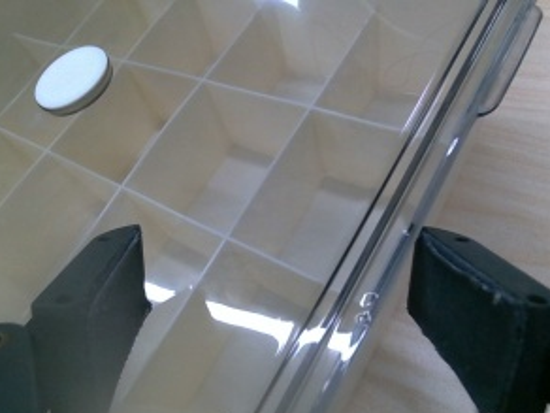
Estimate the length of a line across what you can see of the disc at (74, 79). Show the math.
Physical span ≈ 3.4 cm
Edges: (38, 104), (108, 57)
Span in pixels = √((108 - 38)² + (104 - 57)²) = 84 px
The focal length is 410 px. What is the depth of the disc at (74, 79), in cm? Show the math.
Depth = focal length · physical span / span in pixels = 410 · 3.4 / 84 = 16.6 cm
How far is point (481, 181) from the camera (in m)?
0.180
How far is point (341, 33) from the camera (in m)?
0.200
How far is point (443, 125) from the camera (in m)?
0.102
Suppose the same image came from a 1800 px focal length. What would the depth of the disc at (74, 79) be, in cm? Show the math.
Depth = focal length · physical span / span in pixels = 1800 · 3.4 / 84 = 72.9 cm
